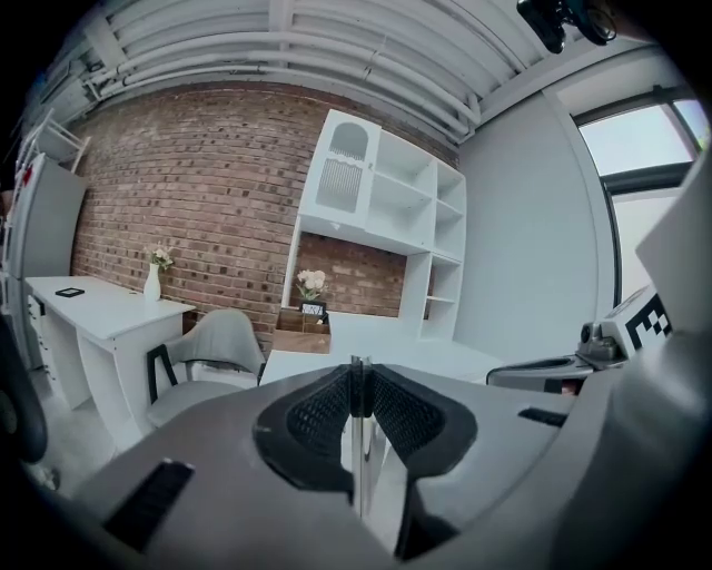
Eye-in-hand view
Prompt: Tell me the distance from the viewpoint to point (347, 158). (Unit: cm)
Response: About 69.9 cm.

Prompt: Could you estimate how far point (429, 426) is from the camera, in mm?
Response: About 53 mm.

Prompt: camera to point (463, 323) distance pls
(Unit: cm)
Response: About 117.7 cm.

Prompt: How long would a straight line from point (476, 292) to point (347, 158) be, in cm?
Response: About 123.2 cm.

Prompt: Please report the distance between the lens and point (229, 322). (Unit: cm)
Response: About 74.7 cm.

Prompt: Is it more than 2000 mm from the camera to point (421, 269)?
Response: Nope.

